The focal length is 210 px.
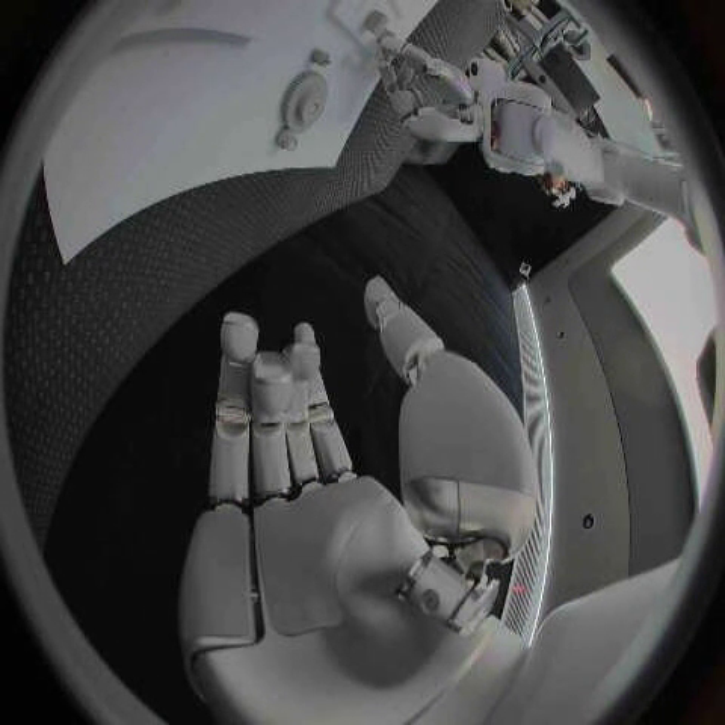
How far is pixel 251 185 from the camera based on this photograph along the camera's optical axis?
0.631 feet

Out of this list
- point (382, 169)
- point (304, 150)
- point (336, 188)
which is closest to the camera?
point (304, 150)

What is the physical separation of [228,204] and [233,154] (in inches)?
2.15

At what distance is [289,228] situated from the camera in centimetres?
35.2

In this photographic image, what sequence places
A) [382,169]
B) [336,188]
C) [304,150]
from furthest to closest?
[382,169], [336,188], [304,150]

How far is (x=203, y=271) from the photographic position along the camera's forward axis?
21.3 centimetres

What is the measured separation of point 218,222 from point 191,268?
0.06m

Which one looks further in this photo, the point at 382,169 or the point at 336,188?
the point at 382,169

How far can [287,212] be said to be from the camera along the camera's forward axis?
0.31 meters

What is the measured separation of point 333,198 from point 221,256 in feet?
0.97

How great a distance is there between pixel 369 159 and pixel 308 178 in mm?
224

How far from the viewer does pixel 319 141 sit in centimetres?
22.6

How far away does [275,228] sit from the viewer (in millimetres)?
312

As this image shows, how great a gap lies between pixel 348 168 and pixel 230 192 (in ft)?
0.94

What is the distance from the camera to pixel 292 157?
0.21 m

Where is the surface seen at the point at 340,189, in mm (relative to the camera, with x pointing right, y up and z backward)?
(-38, 322, -413)

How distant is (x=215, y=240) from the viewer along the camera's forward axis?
0.20 meters

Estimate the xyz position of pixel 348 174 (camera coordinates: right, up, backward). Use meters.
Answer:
(-0.020, 0.337, -0.387)

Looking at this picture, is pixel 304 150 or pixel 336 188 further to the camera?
pixel 336 188

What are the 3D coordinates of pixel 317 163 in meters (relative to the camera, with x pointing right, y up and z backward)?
(-0.062, 0.254, -0.266)

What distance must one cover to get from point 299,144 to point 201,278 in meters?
0.19

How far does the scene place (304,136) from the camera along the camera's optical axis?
19.8 cm
